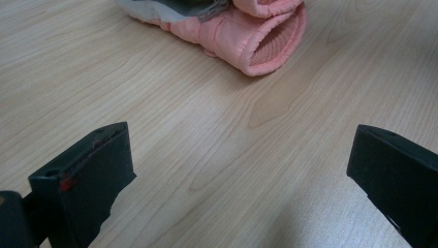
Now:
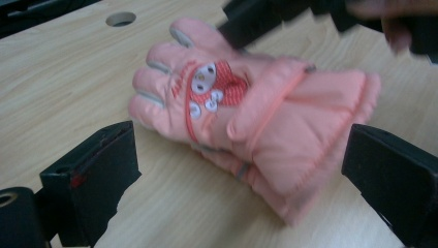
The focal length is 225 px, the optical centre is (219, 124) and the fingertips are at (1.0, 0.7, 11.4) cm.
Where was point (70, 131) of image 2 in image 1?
[42, 39]
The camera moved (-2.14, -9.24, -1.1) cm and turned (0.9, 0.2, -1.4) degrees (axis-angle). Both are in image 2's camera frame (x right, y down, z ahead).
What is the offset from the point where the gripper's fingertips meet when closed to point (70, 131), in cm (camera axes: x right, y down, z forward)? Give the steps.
Match in image 1: (42, 39)
Lens distortion: small
Without the rotation = (42, 39) rotated by (-0.9, -0.2, 1.4) degrees = (44, 39)
Shift in y = 39 - 131 = -92 px
Pixels from centre = 39 - 124 = -85 px
Depth = (focal length * move down - pixels from centre * move ahead) / shift = (225 * (-9.24) - (-85) * (-1.1)) / (-92) = (-2079 - 93.5) / (-92) = -2172.5 / (-92) = 23.6 cm
Right of the camera = (x - centre x) * depth / focal length = (70 - 219) * 23.6 / 225 = -15.6 cm
Down from the camera = (y - centre y) * depth / focal length = (131 - 124) * 23.6 / 225 = 0.7 cm
Offset = (right, down, depth) - fingertips = (-15.6, 0.7, 23.6) - (1.0, 0.7, 11.4) = (-16.6, 0.0, 12.2) cm
Between the fingers? no
